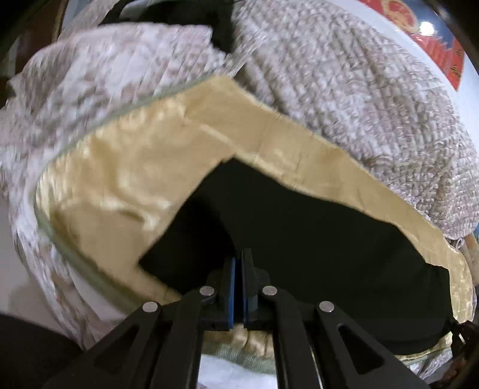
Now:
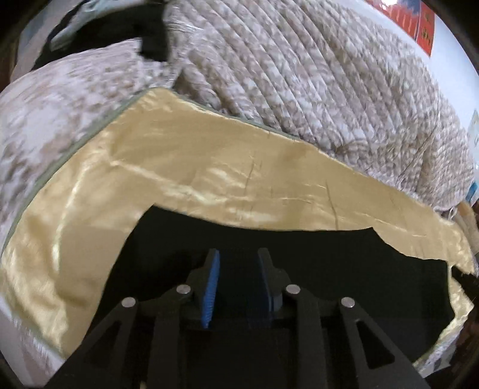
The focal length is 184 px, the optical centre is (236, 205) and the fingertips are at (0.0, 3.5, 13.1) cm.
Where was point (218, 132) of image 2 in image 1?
[274, 123]
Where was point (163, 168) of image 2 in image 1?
[232, 135]
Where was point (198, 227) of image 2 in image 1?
[266, 183]
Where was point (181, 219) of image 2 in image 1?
[254, 174]
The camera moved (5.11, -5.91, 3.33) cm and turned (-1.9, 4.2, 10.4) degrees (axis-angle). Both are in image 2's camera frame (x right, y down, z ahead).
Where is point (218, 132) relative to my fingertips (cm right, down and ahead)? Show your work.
Same point in image 1: (274, 123)
Lens distortion: too large to triangulate
Depth ~ 31.9 cm
Right of the camera ~ -3.2 cm
Down from the camera ~ -13.4 cm
Offset = (right, down, depth) - fingertips = (-3.2, -13.4, 31.9) - (0.0, 3.5, 13.1) = (-3.2, -16.9, 18.8) cm
Between the fingers? no
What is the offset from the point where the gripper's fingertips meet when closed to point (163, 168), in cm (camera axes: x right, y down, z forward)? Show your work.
Same point in image 1: (232, 135)
Lens distortion: too large to triangulate
Depth ~ 22.5 cm
Right of the camera ~ -9.6 cm
Down from the camera ~ -4.9 cm
Offset = (right, down, depth) - fingertips = (-9.6, -4.9, 22.5) - (0.0, 3.5, 13.1) = (-9.6, -8.4, 9.4) cm
Between the fingers? no
